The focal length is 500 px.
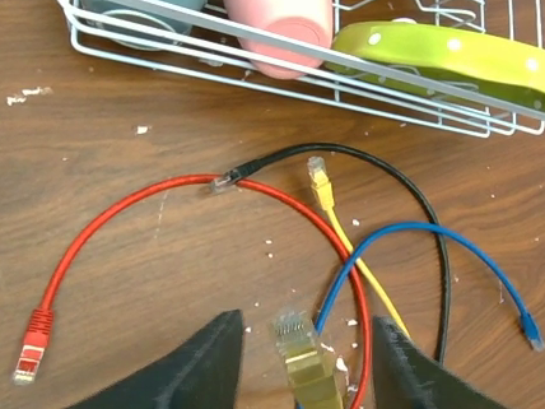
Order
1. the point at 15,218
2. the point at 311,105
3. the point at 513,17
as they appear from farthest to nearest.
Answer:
the point at 513,17 → the point at 311,105 → the point at 15,218

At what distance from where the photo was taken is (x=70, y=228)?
332mm

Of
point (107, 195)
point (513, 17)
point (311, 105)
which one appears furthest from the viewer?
point (513, 17)

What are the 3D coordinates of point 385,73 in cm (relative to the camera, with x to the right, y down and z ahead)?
(7.2, -8.3, 31.5)

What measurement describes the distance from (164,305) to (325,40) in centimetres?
20.3

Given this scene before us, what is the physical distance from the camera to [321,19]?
1.015 feet

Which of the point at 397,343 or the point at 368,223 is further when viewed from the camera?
the point at 368,223

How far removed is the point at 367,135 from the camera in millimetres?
437

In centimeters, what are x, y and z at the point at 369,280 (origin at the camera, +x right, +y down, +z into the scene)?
(8.2, 6.4, 41.0)

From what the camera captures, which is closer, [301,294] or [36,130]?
[36,130]

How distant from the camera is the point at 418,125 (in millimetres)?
463

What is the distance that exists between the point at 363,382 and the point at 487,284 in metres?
0.17

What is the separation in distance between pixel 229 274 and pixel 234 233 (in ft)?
0.10

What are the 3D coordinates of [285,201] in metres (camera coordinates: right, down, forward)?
(0.011, -0.002, 0.393)

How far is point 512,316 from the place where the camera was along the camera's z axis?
475 mm

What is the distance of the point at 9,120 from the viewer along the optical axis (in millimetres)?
331

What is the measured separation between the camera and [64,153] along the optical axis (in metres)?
0.34

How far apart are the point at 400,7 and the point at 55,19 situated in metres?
0.29

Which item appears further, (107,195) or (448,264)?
(448,264)

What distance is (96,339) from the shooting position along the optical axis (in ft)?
1.07

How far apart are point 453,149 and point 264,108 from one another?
201mm

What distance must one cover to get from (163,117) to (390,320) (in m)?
0.24

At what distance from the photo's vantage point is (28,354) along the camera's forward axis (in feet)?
0.99
